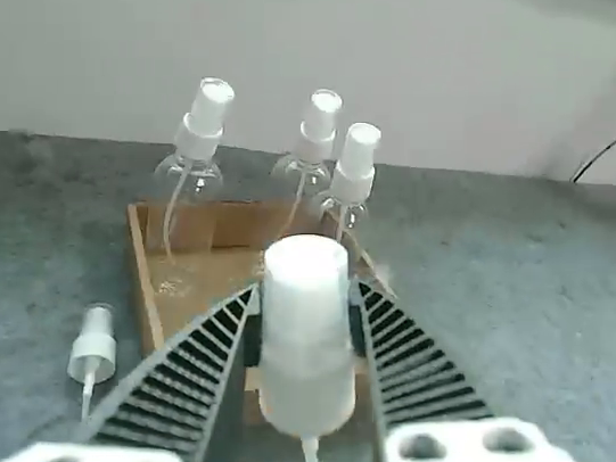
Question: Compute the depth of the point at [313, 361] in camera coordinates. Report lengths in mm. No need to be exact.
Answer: 124mm

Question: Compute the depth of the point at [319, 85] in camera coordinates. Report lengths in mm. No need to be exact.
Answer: 493mm

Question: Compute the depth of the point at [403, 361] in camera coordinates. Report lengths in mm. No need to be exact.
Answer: 101mm

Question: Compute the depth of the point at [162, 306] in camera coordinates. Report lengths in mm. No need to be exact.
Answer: 323mm

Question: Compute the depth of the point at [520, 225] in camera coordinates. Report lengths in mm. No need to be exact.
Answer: 563mm

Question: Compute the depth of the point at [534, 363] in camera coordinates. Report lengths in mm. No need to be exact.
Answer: 383mm

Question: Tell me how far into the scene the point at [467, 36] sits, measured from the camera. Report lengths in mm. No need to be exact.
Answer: 504mm

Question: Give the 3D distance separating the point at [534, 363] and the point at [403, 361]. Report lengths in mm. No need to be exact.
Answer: 326mm

